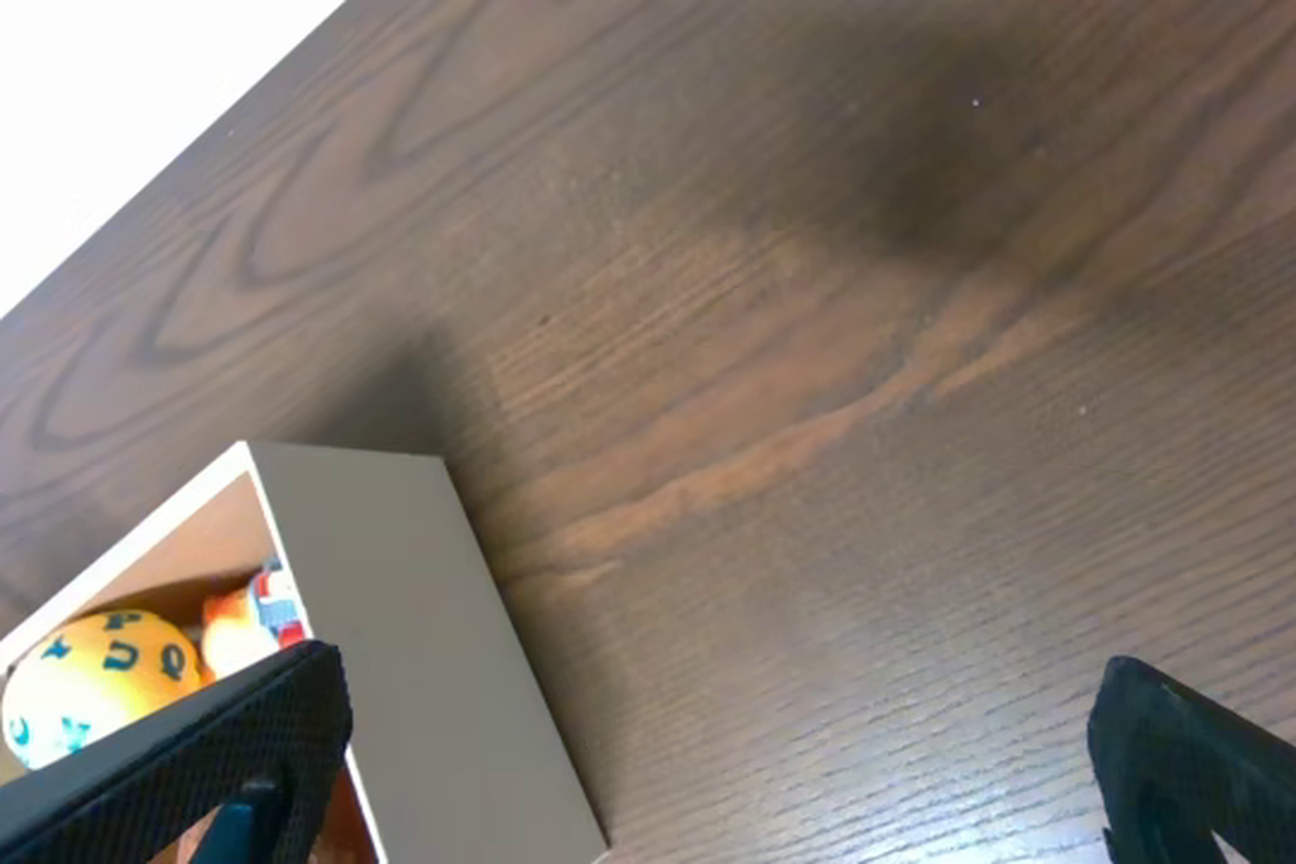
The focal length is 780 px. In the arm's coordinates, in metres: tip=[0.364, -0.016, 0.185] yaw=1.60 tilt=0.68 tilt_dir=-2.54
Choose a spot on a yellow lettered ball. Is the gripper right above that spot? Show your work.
Yellow lettered ball: pixel (109, 670)
Going straight down, the gripper lands at: (934, 595)
Offset right in the image ≈ -0.293 m
Offset up in the image ≈ -0.032 m
Image right, in the arm's axes = (cos(yaw), sin(yaw)) = (cos(1.60), sin(1.60)) = (-0.029, 1.000)
Image up, in the arm's axes = (-sin(yaw), cos(yaw)) = (-1.000, -0.029)
Move = offset right * image right + offset up * image up = -0.293 * (-0.029, 1.000) + (-0.032) * (-1.000, -0.029) = (0.040, -0.292) m
New position = tip + move = (0.364, -0.016) + (0.040, -0.292) = (0.404, -0.308) m
Distance to move = sqrt(0.040^2 + (-0.292)^2) = 0.295 m
Lined up (within 0.02 m)? 0.295 >= 0.02, so no
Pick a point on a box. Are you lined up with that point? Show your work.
Box: pixel (466, 788)
Going straight down, the gripper lands at: (934, 595)
Offset right in the image ≈ -0.147 m
Offset up in the image ≈ -0.066 m
Image right, in the arm's axes = (cos(yaw), sin(yaw)) = (cos(1.60), sin(1.60)) = (-0.029, 1.000)
Image up, in the arm's axes = (-sin(yaw), cos(yaw)) = (-1.000, -0.029)
Move = offset right * image right + offset up * image up = -0.147 * (-0.029, 1.000) + (-0.066) * (-1.000, -0.029) = (0.070, -0.145) m
New position = tip + move = (0.364, -0.016) + (0.070, -0.145) = (0.434, -0.161) m
Distance to move = sqrt(0.070^2 + (-0.145)^2) = 0.161 m
Lined up (within 0.02 m)? 0.161 >= 0.02, so no
